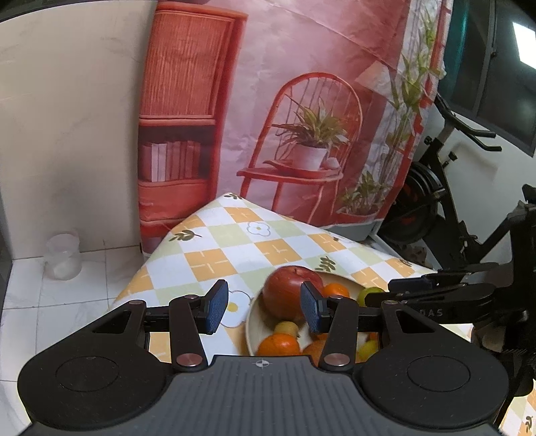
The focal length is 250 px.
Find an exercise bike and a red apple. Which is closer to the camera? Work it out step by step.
Exercise bike: pixel (412, 218), depth ≈ 125.5 cm
Red apple: pixel (283, 283), depth ≈ 24.1 cm
Compare the depths: 24.1 < 125.5
Closer: red apple
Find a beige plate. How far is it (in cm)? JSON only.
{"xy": [261, 323], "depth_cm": 24.8}
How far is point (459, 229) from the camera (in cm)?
95.0
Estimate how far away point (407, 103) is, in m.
0.884
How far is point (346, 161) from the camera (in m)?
0.910
